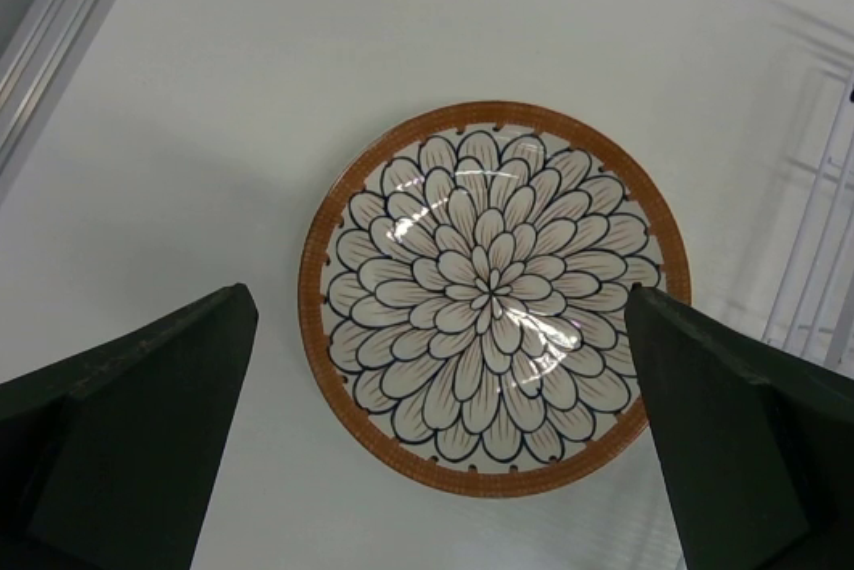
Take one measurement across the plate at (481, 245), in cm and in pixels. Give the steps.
Physical size ≈ 20.7 cm
Opposite edges: (422, 482), (554, 111)
Size in the image = √((554 - 422)² + (482 - 111)²) = 394 px
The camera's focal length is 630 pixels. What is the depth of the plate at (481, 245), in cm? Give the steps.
Distance from the camera = focal length × physical size / size in the image = 630 × 20.7 / 394 = 33.1 cm
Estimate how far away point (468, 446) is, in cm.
32.8
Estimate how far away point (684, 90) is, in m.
0.379
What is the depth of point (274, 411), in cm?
34.2
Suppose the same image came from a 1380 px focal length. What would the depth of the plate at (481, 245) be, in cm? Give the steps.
Distance from the camera = focal length × physical size / size in the image = 1380 × 20.7 / 394 = 72.5 cm
